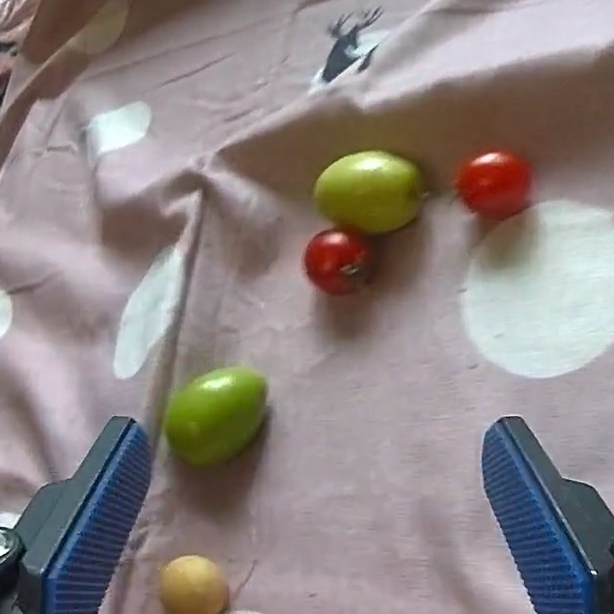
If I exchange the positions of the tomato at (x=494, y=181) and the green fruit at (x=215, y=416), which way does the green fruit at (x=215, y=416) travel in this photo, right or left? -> Right
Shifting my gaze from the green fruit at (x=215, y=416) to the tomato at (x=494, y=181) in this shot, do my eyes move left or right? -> Right
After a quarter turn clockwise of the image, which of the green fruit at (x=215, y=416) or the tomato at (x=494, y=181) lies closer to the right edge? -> The tomato
